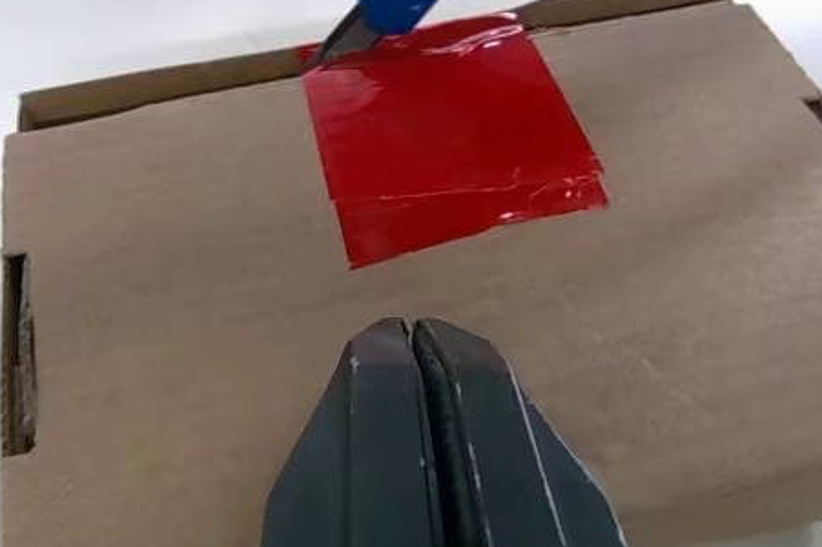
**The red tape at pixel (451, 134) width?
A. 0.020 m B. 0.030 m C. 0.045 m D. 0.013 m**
C

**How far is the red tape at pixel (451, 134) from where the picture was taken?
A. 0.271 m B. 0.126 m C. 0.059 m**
B

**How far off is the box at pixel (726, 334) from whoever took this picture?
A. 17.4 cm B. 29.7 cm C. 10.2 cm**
C

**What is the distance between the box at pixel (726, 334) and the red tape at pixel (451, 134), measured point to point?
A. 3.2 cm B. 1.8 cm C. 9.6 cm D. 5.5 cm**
D

